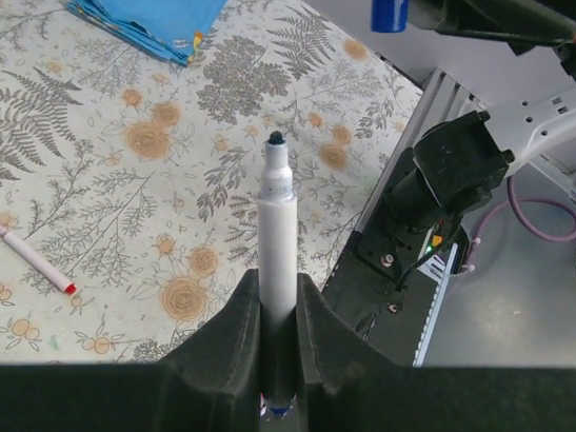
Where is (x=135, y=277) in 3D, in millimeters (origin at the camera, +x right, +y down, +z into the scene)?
(-134, 54, 396)

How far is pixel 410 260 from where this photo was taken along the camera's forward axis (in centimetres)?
51.4

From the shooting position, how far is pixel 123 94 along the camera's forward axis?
0.480 m

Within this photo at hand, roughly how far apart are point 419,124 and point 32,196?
502mm

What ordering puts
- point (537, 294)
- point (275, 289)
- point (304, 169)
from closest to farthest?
1. point (275, 289)
2. point (304, 169)
3. point (537, 294)

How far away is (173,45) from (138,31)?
4.1 cm

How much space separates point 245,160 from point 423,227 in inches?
8.58

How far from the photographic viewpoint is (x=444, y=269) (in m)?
0.541

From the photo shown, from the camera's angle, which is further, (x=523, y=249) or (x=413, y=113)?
(x=413, y=113)

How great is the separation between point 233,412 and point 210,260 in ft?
1.232

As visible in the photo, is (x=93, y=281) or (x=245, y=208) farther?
(x=245, y=208)

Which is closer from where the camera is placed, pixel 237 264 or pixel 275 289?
pixel 275 289

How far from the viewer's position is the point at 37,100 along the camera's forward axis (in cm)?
43.8

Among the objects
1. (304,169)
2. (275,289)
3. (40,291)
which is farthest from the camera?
(304,169)

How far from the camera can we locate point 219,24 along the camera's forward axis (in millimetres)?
588

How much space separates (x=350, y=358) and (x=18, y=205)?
39.0cm

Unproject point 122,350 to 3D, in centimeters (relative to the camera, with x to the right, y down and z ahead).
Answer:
(-13.4, 10.9, 36.5)

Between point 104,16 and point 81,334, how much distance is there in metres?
0.350

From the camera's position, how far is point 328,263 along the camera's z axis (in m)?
0.482

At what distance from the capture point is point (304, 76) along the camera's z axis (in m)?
0.606

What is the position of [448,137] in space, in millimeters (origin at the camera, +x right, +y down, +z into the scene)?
(156, -77, 442)

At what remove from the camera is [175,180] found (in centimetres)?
45.6

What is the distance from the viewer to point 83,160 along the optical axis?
42.7 centimetres
